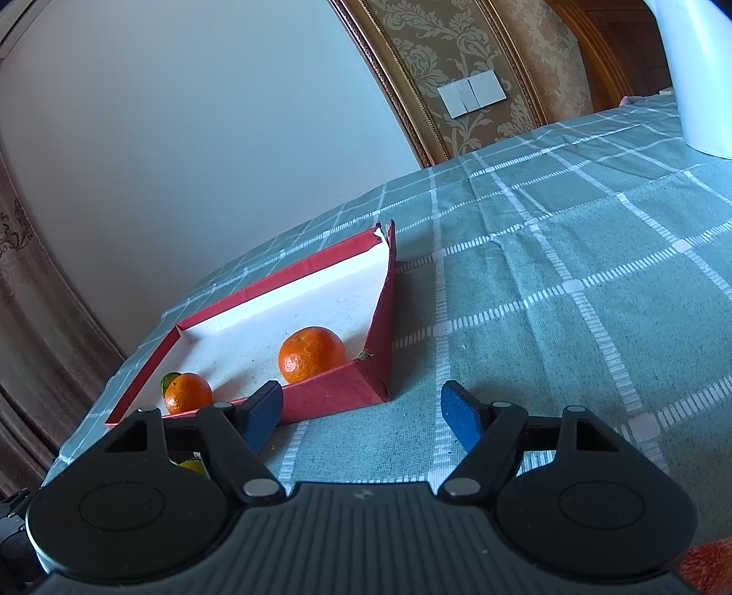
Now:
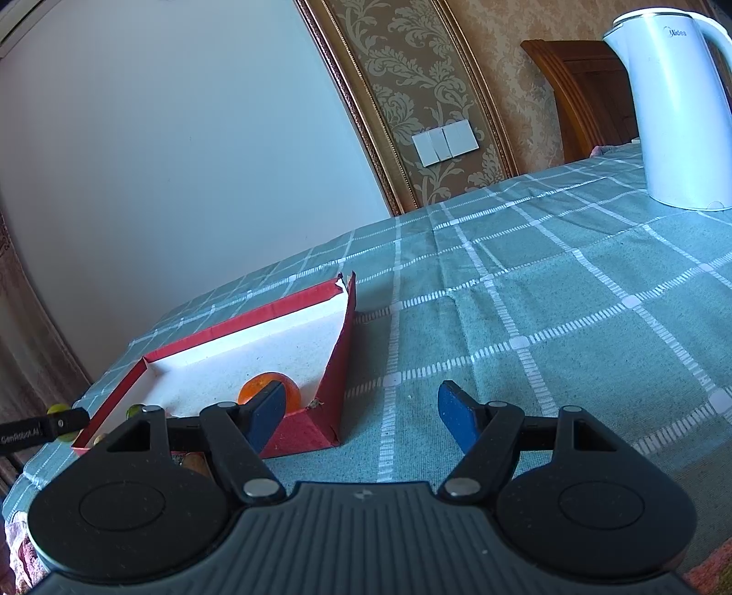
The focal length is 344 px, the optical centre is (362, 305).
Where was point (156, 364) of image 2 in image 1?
[190, 331]
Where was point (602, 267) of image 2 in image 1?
[649, 211]
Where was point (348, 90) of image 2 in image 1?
[368, 45]
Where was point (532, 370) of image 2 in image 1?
[590, 314]
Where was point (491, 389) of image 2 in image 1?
[549, 335]
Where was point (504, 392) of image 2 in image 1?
[563, 338]
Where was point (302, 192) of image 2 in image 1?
[329, 150]
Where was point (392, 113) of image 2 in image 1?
[415, 66]
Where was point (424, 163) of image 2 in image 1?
[452, 114]
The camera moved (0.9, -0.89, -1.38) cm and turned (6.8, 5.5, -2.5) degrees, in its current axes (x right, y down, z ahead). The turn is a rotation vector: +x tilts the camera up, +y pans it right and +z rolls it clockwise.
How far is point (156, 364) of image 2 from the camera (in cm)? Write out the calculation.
Same point in image 1: (190, 331)
Lens distortion: too large to triangulate
Depth by eye ≈ 41.0 cm
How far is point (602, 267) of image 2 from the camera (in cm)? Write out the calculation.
Same point in image 1: (649, 211)
Lens distortion: too large to triangulate
Depth by eye ≈ 23.6 cm
